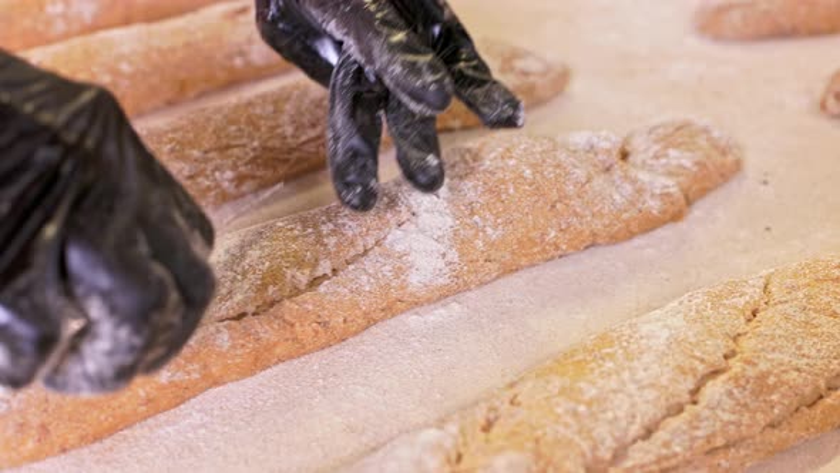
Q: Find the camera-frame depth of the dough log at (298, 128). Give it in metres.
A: 0.738m
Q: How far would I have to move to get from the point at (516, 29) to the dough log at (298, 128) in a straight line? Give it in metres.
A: 0.298m
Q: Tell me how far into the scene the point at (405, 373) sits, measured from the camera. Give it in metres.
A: 0.605m
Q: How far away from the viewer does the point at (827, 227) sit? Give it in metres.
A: 0.699m
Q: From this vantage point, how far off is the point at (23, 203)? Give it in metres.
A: 0.465m
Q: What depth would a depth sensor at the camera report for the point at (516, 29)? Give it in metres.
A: 0.947m
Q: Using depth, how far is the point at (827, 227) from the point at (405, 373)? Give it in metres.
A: 0.317m
